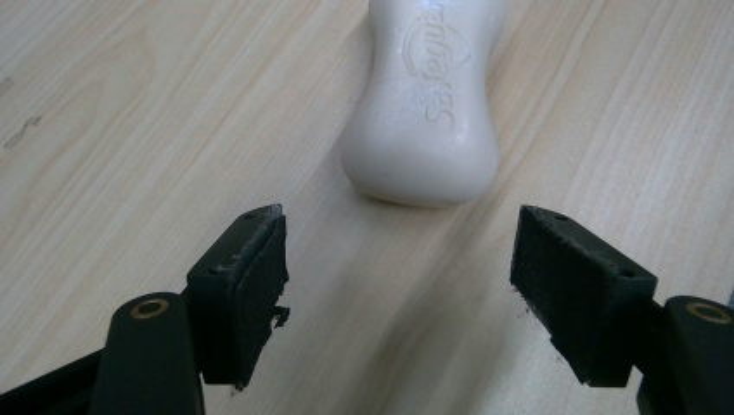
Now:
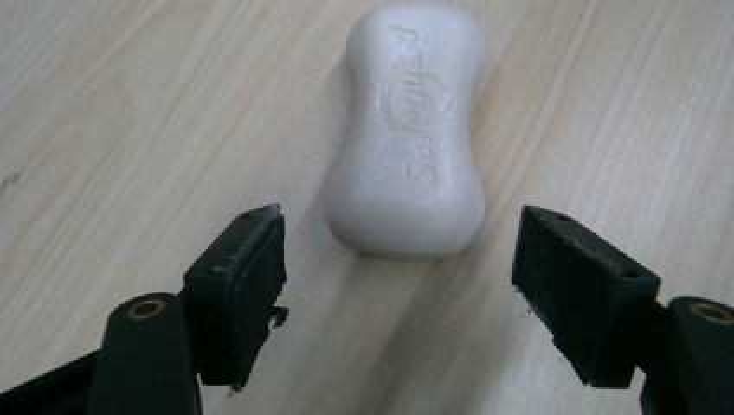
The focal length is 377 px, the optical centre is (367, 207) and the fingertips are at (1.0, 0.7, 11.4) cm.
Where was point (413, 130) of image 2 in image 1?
[432, 77]
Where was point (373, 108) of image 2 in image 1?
[394, 55]
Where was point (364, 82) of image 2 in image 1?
[386, 32]
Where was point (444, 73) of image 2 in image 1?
[464, 27]
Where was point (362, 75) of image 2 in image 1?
[384, 26]
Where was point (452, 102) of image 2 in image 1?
[471, 54]
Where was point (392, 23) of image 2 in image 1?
out of view
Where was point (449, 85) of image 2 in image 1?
[468, 39]
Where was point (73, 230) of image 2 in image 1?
[91, 172]
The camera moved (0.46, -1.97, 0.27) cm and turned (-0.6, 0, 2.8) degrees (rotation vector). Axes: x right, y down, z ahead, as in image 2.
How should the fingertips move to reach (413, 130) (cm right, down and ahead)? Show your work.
Same point in image 1: (432, 77)
Lens distortion: small
Without the rotation = (432, 77) rotated by (0.6, 0, -2.8) degrees = (426, 70)
Parallax in y = 70 - 130 = -60 px
Pixels from centre = 70 - 207 = -137 px
Depth = (focal length · move down - pixels from centre · move ahead) / parallax = (377 · (-1.97) - (-137) · 0.27) / (-60) = (-742.69 - (-36.99)) / (-60) = -705.7 / (-60) = 11.8 cm
Right of the camera = (x - centre x) · depth / focal length = (413 - 367) · 11.8 / 377 = 1.4 cm
Down from the camera = (y - centre y) · depth / focal length = (130 - 207) · 11.8 / 377 = -2.4 cm
From the fingertips = (right, down, depth) - fingertips = (1.4, -2.4, 11.8) - (1.0, 0.7, 11.4) = (0.4, -3.1, 0.4) cm
If I closed now, would that point be between the fingertips? no
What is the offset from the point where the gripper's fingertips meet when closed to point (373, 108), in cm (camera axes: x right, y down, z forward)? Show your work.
Same point in image 1: (394, 55)
Lens distortion: small
Without the rotation = (394, 55) rotated by (0.6, 0, -2.8) degrees = (387, 49)
Parallax in y = 49 - 108 = -59 px
Pixels from centre = 49 - 207 = -158 px
Depth = (focal length · move down - pixels from centre · move ahead) / parallax = (377 · (-1.97) - (-158) · 0.27) / (-59) = (-742.69 - (-42.66)) / (-59) = -700.03 / (-59) = 11.9 cm
Right of the camera = (x - centre x) · depth / focal length = (373 - 367) · 11.9 / 377 = 0.2 cm
Down from the camera = (y - centre y) · depth / focal length = (108 - 207) · 11.9 / 377 = -3.1 cm
From the fingertips = (right, down, depth) - fingertips = (0.2, -3.1, 11.9) - (1.0, 0.7, 11.4) = (-0.8, -3.8, 0.5) cm
If I closed now, would that point be between the fingertips? no
